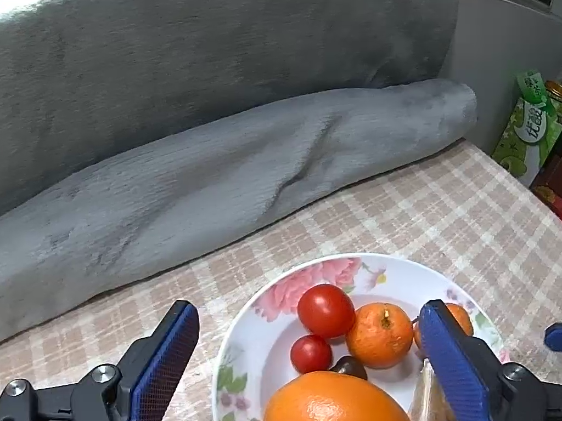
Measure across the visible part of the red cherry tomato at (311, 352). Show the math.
Real size ≈ 2.4 cm
Edges: (290, 357), (331, 349)
Apparent size = √((331 − 290)² + (357 − 349)²) = 42 px
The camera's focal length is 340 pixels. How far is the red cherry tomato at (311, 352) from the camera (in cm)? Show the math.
Distance = focal length × real size / apparent size = 340 × 2.4 / 42 = 19.4 cm
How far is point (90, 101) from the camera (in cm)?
17.4
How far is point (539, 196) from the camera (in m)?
0.618
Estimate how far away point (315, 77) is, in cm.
27.7
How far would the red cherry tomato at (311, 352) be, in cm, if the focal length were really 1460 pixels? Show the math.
Distance = focal length × real size / apparent size = 1460 × 2.4 / 42 = 83.4 cm
